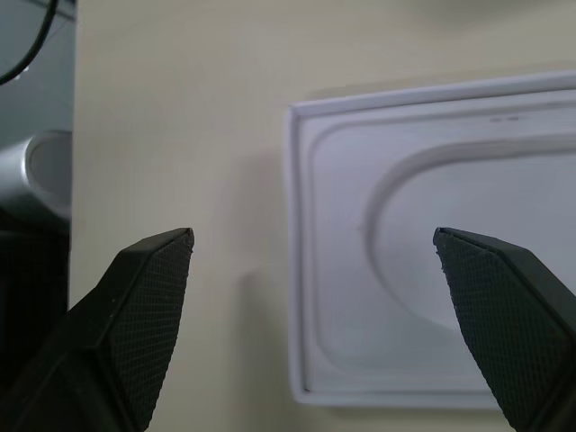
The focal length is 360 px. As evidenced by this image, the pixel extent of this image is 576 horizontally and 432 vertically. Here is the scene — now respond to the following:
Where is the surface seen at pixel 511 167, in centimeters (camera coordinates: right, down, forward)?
(7.8, -1.7, 12.0)

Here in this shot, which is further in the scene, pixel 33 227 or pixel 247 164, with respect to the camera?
pixel 33 227

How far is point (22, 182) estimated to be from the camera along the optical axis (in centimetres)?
26.2

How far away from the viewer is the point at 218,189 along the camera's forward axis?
13.8 centimetres

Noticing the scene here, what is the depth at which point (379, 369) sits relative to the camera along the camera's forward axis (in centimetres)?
10.6

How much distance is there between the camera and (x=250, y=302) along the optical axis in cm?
12.2

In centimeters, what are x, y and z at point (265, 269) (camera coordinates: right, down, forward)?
(-0.6, 1.9, 12.4)

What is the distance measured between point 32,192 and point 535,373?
31.2 cm

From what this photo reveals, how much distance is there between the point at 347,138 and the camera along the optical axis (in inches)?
5.19

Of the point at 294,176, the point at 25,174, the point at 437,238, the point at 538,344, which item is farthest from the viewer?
the point at 25,174

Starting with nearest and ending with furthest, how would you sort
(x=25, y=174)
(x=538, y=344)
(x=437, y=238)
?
(x=538, y=344) < (x=437, y=238) < (x=25, y=174)

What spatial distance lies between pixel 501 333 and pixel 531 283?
0.041ft

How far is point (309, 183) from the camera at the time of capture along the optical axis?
13.0cm

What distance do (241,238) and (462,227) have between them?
2.99 inches

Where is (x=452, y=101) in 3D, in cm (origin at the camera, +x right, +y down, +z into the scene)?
(6.2, -4.2, 12.9)

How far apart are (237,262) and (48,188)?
228 millimetres

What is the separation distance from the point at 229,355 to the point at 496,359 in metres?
0.079

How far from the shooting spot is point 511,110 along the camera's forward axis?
123 mm

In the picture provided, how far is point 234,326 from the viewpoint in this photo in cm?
12.1

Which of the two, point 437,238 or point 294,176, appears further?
point 294,176

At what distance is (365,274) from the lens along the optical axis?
0.383 ft

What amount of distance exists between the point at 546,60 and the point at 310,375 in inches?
5.49
